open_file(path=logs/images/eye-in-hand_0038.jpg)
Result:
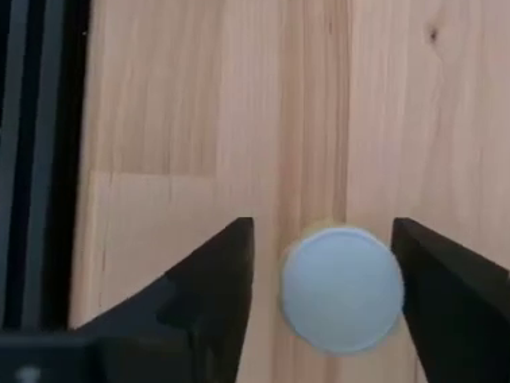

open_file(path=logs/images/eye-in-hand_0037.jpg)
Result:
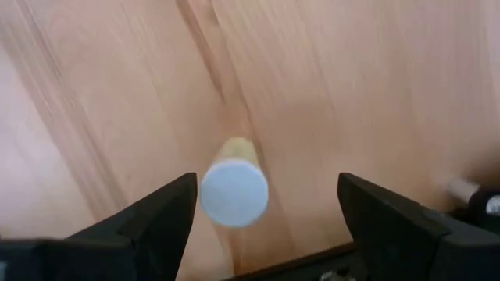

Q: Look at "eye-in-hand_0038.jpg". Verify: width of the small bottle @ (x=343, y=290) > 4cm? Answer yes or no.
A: no
